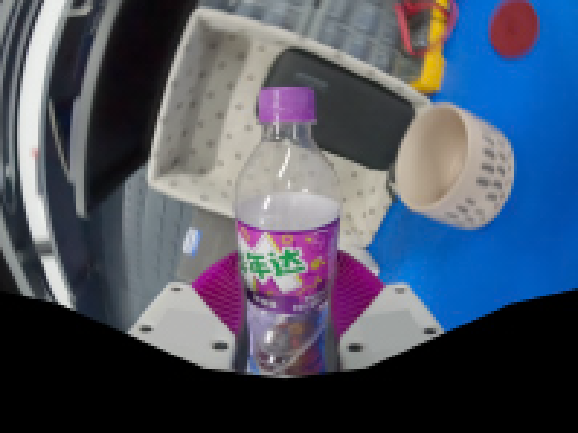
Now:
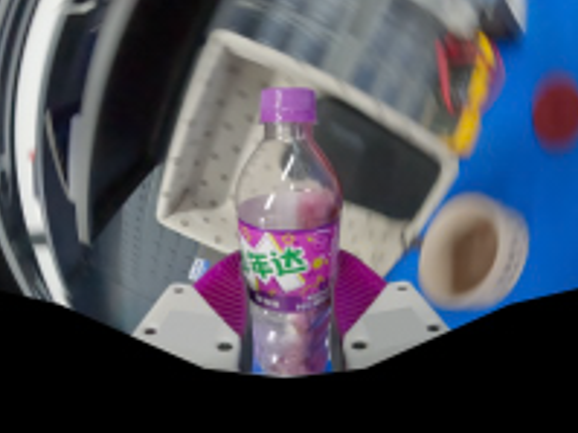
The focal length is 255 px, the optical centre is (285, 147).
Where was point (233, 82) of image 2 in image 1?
[213, 56]
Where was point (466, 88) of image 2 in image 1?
[426, 36]
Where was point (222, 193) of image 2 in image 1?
[209, 160]
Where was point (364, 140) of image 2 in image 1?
[330, 84]
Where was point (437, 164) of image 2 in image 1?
[409, 104]
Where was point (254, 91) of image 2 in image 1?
[232, 61]
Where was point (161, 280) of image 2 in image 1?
[164, 278]
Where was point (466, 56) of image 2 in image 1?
[422, 9]
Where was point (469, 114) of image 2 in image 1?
[431, 56]
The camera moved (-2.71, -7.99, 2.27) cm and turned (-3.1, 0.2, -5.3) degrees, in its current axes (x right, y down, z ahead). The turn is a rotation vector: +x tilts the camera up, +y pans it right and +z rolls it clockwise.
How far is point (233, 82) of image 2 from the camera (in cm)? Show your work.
Same point in image 1: (213, 56)
Lens distortion: too large to triangulate
Depth: about 32.2 cm
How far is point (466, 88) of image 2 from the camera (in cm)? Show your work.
Same point in image 1: (426, 36)
Lens distortion: too large to triangulate
Depth: about 27.3 cm
